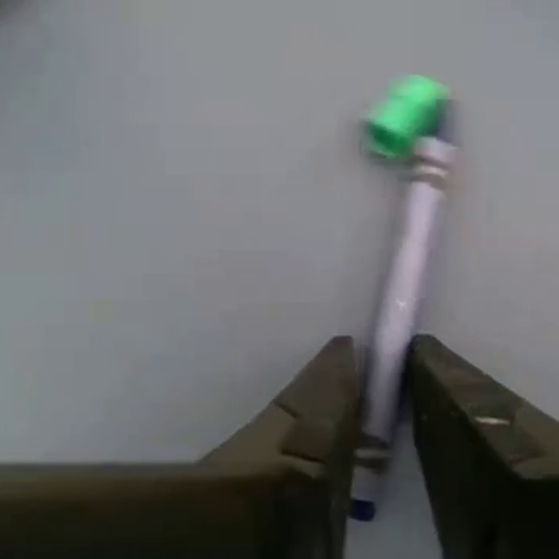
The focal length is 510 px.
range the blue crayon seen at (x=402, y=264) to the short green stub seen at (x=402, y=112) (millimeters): 31
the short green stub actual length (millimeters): 20
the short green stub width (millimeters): 11
